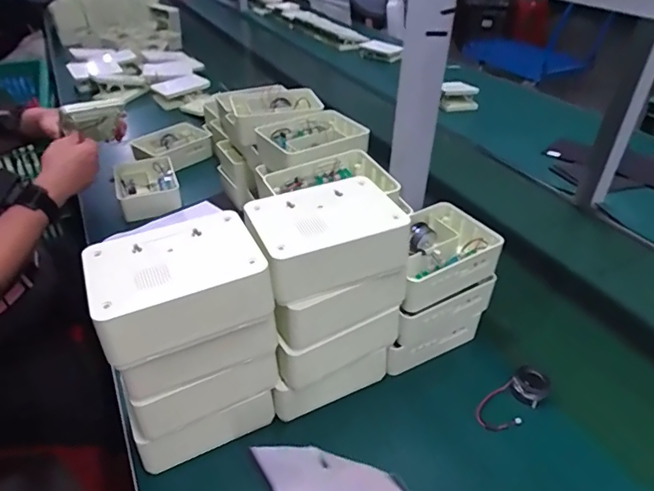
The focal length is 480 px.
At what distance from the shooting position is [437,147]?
978 mm

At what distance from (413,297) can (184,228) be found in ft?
0.819

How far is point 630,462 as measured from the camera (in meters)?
0.550

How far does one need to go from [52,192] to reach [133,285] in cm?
45.4

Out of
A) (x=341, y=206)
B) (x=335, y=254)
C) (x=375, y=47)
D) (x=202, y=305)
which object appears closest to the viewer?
(x=202, y=305)

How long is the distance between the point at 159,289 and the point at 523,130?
126.3 centimetres

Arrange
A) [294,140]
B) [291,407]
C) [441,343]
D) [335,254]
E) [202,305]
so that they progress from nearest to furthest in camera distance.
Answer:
1. [202,305]
2. [335,254]
3. [291,407]
4. [441,343]
5. [294,140]

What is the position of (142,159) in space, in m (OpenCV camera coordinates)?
(-0.365, -0.170, 0.955)

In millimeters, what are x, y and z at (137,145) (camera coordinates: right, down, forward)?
(-398, -210, 1014)

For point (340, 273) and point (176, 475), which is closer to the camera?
point (340, 273)

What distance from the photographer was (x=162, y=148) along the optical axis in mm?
1030

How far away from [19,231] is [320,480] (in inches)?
20.51

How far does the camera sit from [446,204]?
0.624 m

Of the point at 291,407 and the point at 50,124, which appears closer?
the point at 291,407

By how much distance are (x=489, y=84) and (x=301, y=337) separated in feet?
4.894

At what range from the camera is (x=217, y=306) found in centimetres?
39.0

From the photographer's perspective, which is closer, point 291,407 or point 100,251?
point 100,251

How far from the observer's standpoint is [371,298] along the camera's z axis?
1.591 feet

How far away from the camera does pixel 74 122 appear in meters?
0.798

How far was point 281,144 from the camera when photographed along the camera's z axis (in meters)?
0.719

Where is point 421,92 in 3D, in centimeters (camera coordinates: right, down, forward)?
(11.3, -18.3, 57.8)

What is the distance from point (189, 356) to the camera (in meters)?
0.414

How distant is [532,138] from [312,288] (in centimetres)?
111.4
